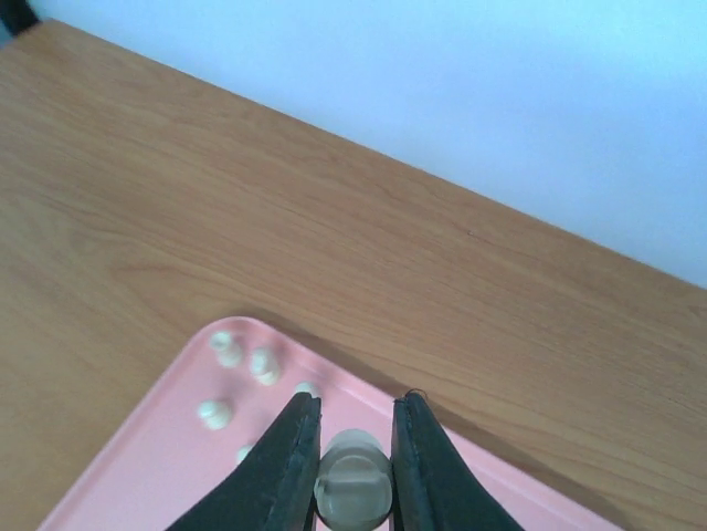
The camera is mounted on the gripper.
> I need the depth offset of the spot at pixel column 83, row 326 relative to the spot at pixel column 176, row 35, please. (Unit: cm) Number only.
-10.4
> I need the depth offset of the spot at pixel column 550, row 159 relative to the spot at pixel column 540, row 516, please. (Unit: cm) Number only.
6.0
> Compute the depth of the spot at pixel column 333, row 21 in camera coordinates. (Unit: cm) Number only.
30.8
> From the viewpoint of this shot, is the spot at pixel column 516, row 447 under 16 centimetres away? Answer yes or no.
No
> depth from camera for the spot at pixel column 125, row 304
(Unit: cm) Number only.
31.3
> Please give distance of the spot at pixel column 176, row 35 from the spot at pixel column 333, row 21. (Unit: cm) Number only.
18.9
